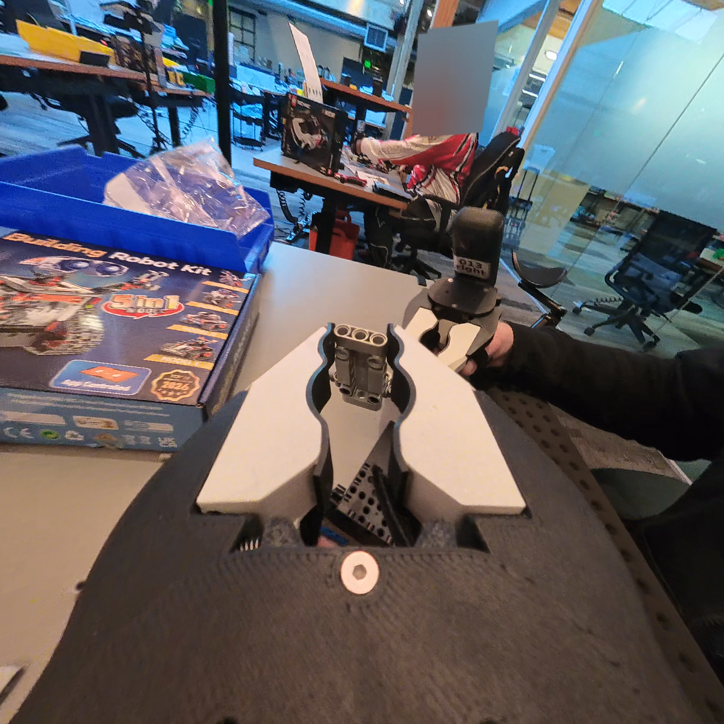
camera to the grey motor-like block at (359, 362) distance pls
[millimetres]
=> Roughly 144 millimetres from the viewpoint.
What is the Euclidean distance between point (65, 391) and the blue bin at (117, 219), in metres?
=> Best guess: 0.238 metres.
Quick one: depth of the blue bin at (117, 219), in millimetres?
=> Roughly 341 millimetres from the viewpoint.
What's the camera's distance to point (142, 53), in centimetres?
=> The depth is 207.6 centimetres.
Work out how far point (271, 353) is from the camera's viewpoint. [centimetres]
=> Close to 36.7 centimetres.
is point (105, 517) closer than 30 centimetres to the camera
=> Yep.
